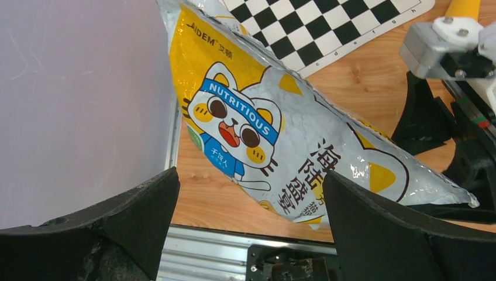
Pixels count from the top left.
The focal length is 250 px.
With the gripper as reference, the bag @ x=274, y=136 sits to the right.
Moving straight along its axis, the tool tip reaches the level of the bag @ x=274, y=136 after 7.5 centimetres.
